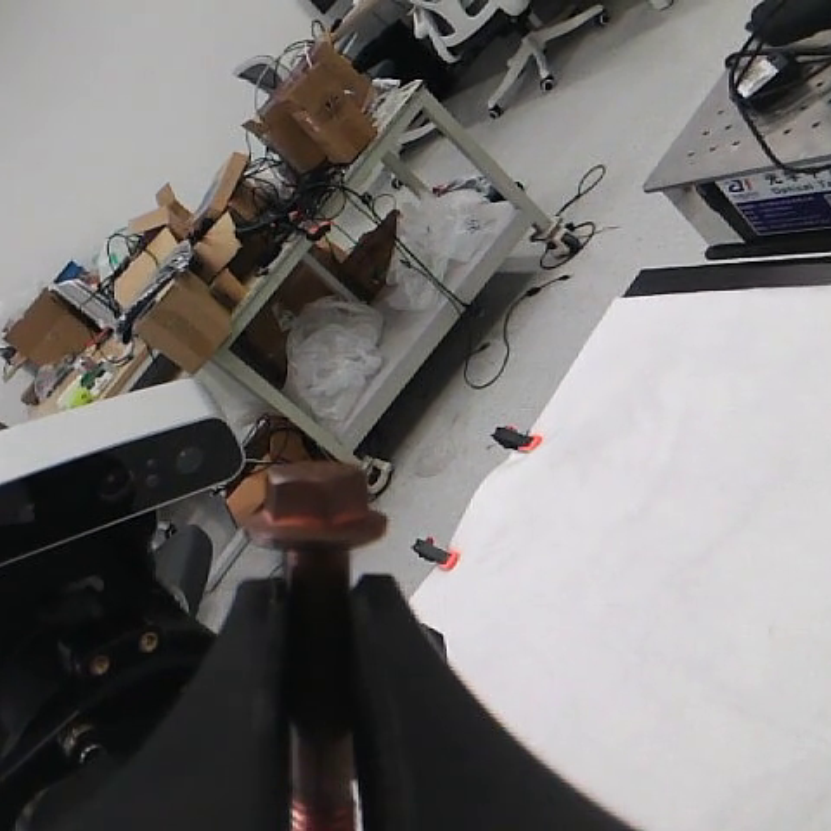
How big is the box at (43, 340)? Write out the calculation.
Actual size ≈ 25.7 cm
Edge pixels: (27, 359), (72, 310)
Apparent size = √((72 - 27)² + (359 - 310)²) = 67 px
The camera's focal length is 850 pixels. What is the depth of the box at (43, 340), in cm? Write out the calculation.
Depth = focal length × actual size / apparent size = 850 × 25.7 / 67 = 326.0 cm
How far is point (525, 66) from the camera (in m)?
3.857
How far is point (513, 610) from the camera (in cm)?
61.4
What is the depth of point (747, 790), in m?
0.402
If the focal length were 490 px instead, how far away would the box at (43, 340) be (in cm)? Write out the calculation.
Depth = focal length × actual size / apparent size = 490 × 25.7 / 67 = 188.0 cm
